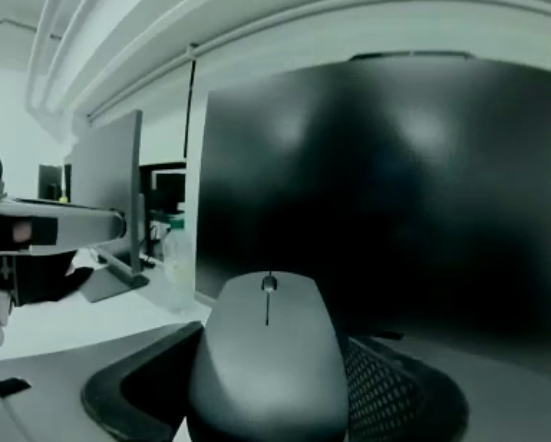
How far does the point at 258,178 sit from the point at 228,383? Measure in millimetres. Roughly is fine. 211
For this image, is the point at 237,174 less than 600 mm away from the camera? Yep.
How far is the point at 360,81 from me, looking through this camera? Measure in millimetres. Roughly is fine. 184
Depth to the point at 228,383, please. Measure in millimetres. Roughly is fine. 63
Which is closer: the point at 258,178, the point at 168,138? point at 258,178
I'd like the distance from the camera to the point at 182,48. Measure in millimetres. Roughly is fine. 875
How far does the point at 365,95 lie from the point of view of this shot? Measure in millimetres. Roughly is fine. 184
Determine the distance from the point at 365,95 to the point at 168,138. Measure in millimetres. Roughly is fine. 1126
